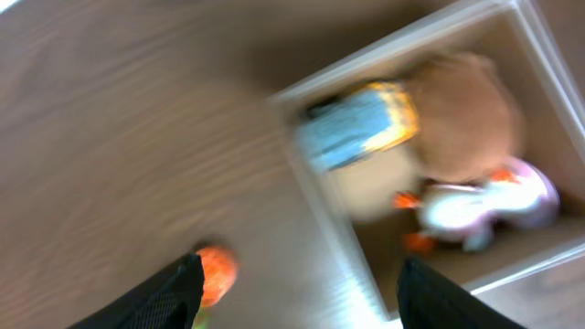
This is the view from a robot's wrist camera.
Is the gripper currently to the right of the brown plush toy, so that it must move left? Answer: no
Along the direction of approach, how far does the brown plush toy lie ahead of the tips (centimeters)? Leave out the unit. Answer: 13.8
